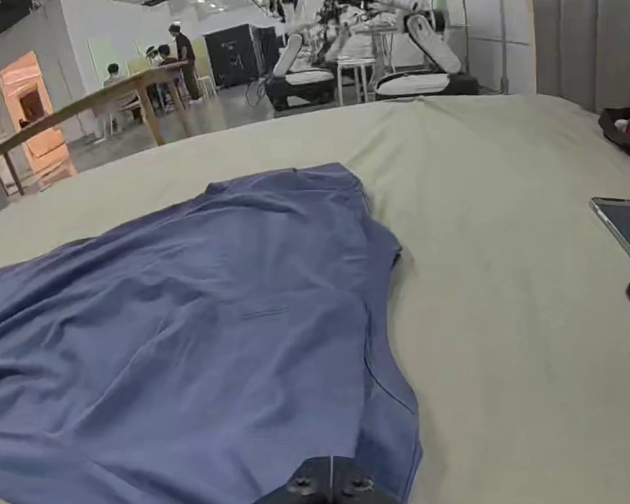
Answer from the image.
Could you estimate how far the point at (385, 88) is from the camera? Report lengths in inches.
93.4in.
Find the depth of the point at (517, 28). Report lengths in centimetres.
242.9cm.
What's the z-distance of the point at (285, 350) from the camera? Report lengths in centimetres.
24.7cm.
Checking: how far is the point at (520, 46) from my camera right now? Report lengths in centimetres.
247.1cm.
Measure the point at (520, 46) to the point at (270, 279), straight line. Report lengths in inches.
128.3in.
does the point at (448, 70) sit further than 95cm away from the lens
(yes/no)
Yes.
